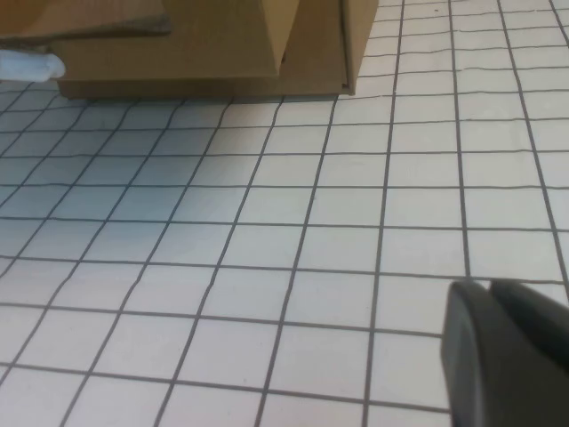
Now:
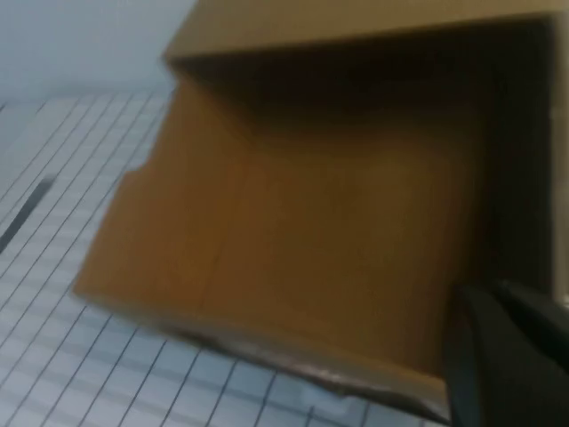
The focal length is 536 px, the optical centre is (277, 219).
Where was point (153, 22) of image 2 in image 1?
out of view
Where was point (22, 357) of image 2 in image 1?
out of view
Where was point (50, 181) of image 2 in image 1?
out of view
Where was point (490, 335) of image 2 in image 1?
on the gripper
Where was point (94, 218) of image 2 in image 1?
out of view
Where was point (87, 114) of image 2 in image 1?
out of view
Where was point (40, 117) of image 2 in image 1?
out of view
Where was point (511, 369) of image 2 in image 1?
on the gripper
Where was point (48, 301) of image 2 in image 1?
out of view
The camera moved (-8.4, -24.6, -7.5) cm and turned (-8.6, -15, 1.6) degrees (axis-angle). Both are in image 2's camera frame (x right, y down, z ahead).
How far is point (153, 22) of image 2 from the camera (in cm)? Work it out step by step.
Match in image 1: out of view, so can't triangulate
Depth ≈ 89.2 cm
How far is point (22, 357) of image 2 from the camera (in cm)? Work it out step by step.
Match in image 1: out of view, so can't triangulate
Depth ≈ 67.3 cm
